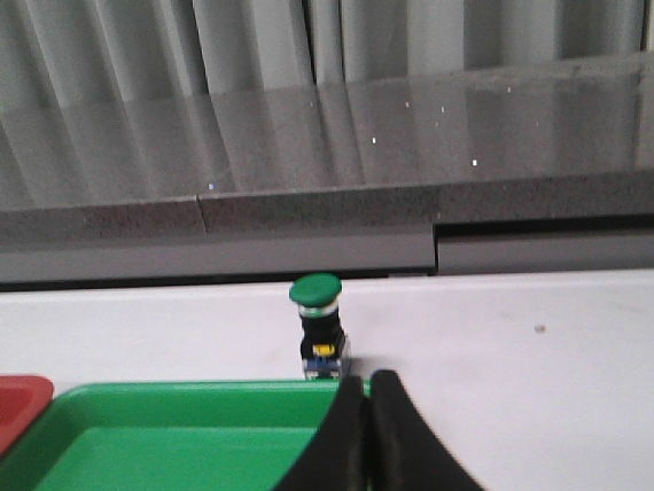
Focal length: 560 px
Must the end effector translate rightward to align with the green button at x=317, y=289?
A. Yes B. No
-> B
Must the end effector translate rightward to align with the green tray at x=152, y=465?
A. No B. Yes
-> A
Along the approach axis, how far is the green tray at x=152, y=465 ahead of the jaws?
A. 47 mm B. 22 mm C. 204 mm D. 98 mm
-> C
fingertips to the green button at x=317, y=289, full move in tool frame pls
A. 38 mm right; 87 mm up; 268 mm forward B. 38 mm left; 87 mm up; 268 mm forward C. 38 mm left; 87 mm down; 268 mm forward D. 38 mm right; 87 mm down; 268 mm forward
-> C
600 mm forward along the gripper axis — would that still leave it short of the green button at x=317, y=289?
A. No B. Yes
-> A
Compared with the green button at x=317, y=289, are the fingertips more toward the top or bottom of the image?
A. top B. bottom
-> B
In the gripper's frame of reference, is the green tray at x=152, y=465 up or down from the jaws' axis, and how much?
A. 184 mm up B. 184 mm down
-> B
